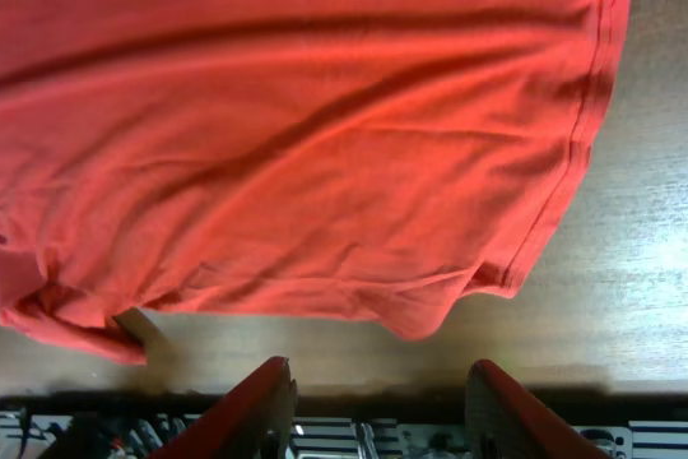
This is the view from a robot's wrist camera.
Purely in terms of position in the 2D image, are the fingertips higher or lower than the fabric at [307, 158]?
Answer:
Lower.
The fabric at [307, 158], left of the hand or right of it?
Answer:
Left.
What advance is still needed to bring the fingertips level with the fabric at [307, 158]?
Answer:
Around 22.9 centimetres.
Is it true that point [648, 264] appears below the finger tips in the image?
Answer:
No.
